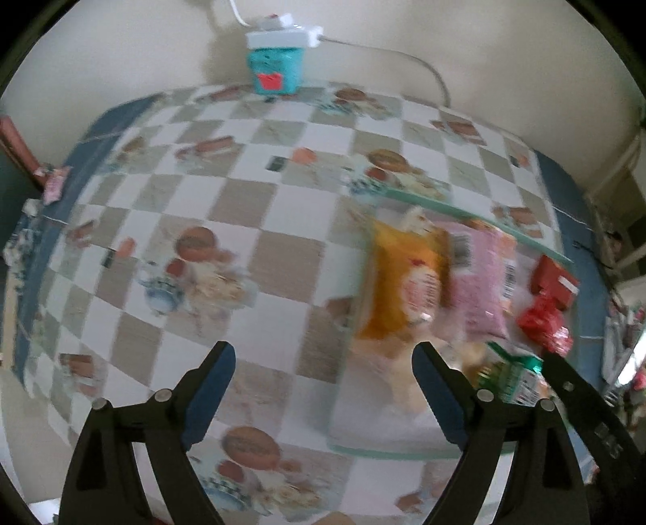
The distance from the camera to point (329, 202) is 243 mm.
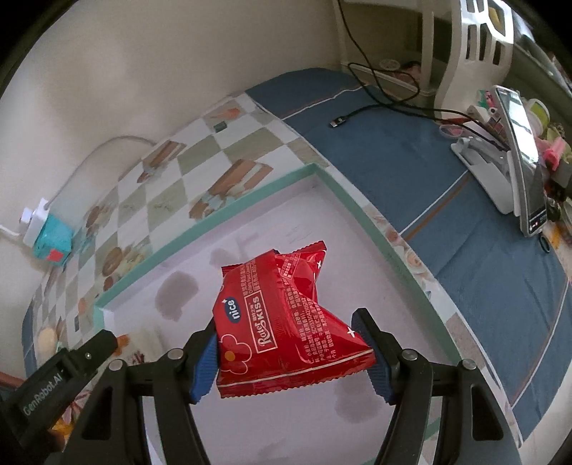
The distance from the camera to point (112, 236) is 247 mm.
